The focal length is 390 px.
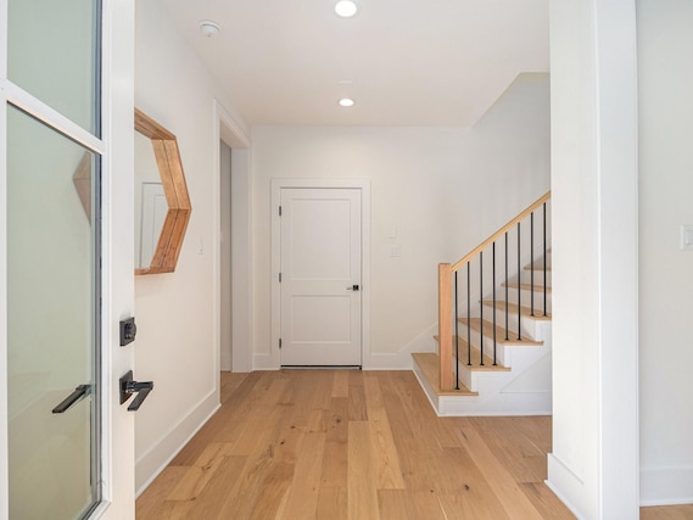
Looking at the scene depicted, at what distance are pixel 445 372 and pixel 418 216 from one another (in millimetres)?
1746

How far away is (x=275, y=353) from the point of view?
4140mm

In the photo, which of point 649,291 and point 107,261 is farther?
point 649,291

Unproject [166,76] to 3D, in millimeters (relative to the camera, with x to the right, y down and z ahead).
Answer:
(-995, -1016, 2192)

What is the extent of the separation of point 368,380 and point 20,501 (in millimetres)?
3328

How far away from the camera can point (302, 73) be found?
2.91 m

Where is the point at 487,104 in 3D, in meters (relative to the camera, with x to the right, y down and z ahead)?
(1.26, -1.39, 3.49)

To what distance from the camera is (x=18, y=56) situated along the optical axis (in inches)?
22.5

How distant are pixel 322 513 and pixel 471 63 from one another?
9.39ft

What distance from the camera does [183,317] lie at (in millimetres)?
2438

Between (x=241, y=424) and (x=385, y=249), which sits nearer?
(x=241, y=424)

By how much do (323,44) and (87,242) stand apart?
2233 millimetres

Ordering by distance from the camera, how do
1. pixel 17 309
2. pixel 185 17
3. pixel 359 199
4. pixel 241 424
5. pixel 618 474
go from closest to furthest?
pixel 17 309
pixel 618 474
pixel 185 17
pixel 241 424
pixel 359 199

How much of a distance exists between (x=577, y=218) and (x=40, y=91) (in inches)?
72.5

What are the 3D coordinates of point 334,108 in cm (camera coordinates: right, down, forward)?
(-11, -138, 360)

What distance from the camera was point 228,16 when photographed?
2.23 m

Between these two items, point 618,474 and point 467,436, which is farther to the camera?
point 467,436

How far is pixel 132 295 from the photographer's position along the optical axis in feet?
2.91

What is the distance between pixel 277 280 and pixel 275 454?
211cm

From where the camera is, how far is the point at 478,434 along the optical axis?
8.41 feet

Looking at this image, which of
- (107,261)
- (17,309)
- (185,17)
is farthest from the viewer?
(185,17)

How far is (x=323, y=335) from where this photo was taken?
164 inches

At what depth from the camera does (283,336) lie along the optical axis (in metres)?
4.16
